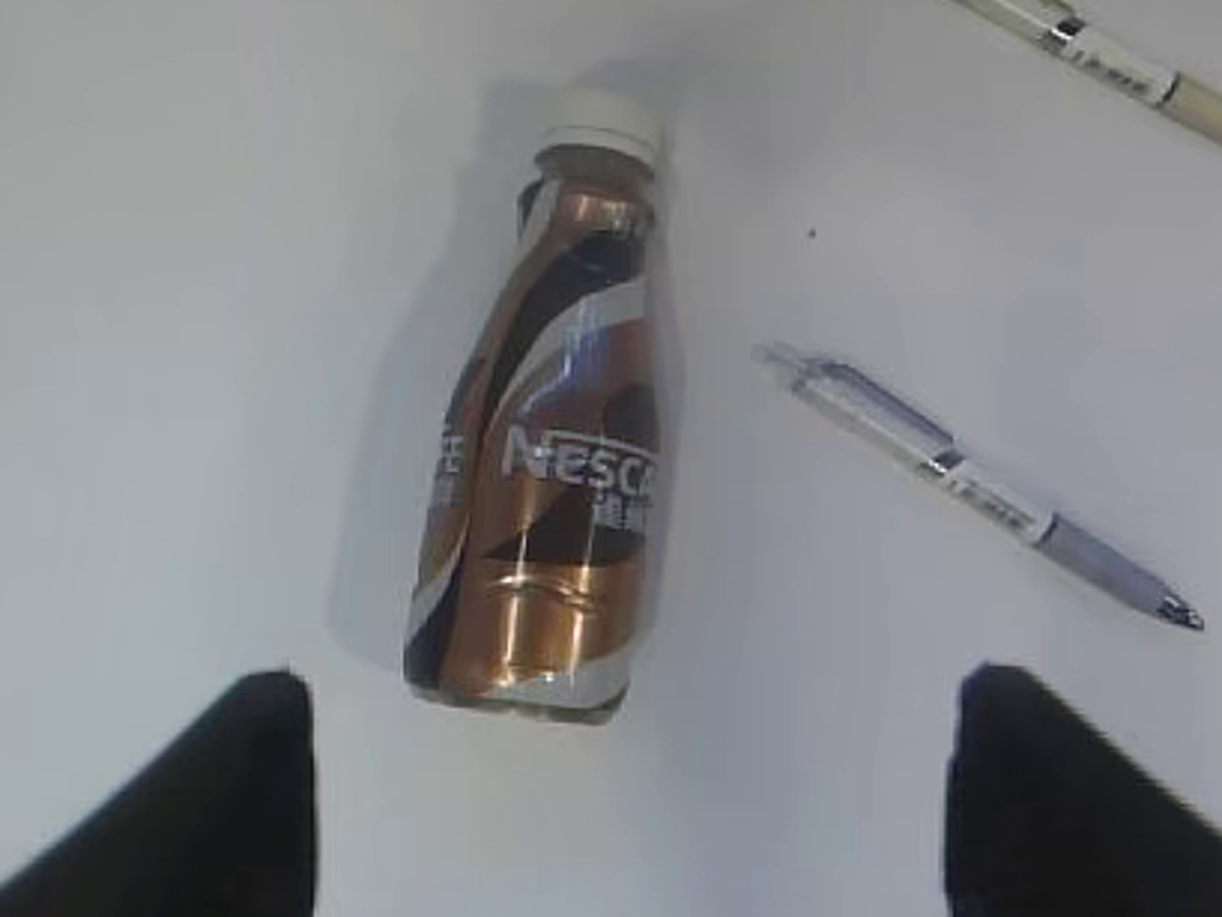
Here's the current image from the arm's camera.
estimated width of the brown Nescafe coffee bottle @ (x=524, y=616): 0.051 metres.
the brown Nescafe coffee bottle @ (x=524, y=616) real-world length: 0.163 metres.
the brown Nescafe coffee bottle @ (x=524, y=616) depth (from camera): 0.350 metres.
